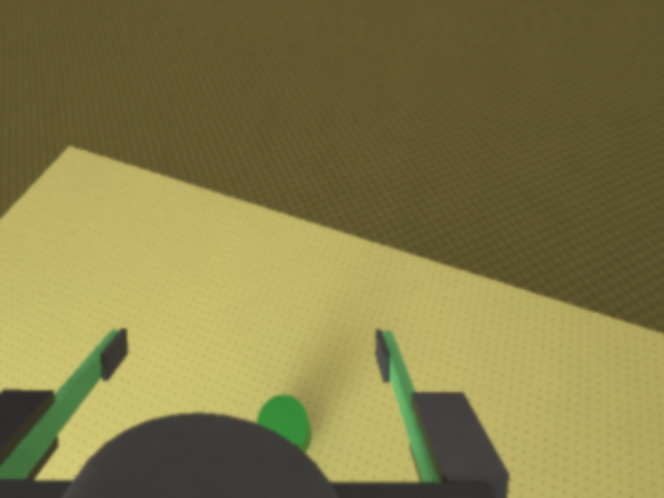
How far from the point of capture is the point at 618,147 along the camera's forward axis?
181.4cm

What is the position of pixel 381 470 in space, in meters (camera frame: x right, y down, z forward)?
(0.040, 0.192, 0.446)

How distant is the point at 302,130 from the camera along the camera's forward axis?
1863 millimetres

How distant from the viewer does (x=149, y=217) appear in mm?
569

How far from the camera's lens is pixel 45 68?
2.08 meters

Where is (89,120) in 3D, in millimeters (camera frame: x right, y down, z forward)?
(-1151, -616, 1896)

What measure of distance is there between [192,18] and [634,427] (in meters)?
2.60

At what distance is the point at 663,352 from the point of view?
19.58 inches

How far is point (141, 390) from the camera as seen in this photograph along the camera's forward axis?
0.47m

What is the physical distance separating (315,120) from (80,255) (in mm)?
1494

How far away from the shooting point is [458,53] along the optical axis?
2.10m

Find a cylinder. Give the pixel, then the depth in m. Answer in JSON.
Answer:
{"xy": [286, 419], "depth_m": 0.400}

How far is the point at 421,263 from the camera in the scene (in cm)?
54.1
